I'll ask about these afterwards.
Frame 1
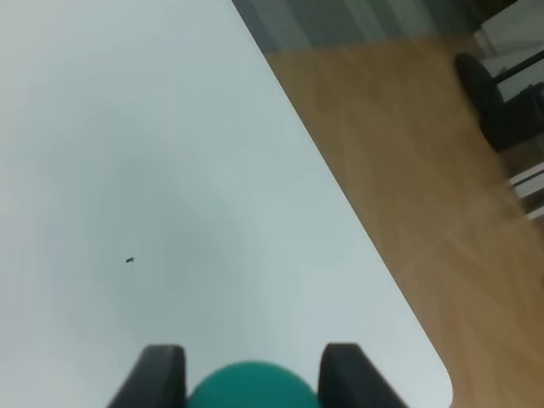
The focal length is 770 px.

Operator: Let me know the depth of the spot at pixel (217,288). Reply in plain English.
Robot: Looks like 53.5 cm.
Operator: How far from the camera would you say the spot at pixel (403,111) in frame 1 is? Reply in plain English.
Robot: It's 318.2 cm away.
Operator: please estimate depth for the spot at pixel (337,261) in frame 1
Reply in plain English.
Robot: I'd estimate 68.3 cm.
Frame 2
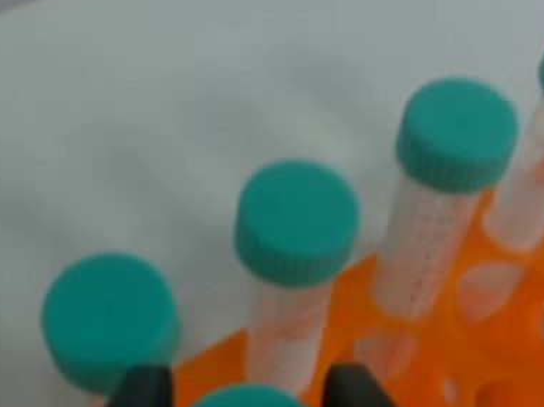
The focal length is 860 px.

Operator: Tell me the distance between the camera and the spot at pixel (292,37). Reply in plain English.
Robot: Depth: 33.5 cm.
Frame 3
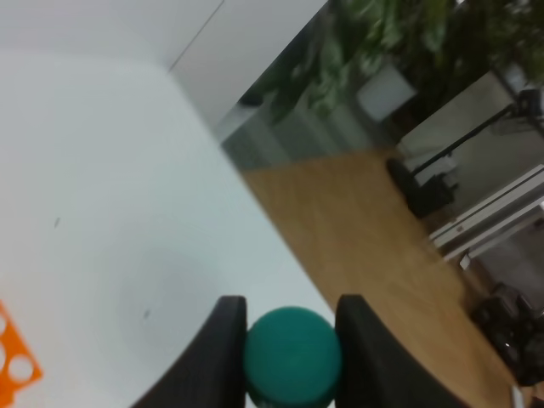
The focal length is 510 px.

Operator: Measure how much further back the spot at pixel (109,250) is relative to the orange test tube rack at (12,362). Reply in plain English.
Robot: The spot at pixel (109,250) is farther by 17.6 cm.
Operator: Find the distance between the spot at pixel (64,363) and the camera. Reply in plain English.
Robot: Its depth is about 43.0 cm.
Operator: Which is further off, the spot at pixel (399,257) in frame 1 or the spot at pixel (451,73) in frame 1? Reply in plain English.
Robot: The farther one is the spot at pixel (451,73) in frame 1.
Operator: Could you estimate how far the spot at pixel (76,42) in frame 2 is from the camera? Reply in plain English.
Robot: About 32.6 cm.
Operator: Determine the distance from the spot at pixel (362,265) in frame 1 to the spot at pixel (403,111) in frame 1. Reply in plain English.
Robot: Just about 254.5 cm.
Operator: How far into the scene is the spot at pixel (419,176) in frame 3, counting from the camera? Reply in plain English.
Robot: It's 445.0 cm away.
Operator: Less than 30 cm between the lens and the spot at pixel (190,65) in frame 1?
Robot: No.
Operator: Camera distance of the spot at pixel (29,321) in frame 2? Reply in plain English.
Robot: Roughly 25.8 cm from the viewpoint.
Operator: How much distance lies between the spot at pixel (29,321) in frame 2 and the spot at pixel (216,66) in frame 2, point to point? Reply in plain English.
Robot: ~12.2 cm
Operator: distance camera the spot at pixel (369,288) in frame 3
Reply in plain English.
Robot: Roughly 260.9 cm.
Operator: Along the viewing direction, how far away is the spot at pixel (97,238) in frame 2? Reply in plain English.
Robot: Approximately 27.7 cm.
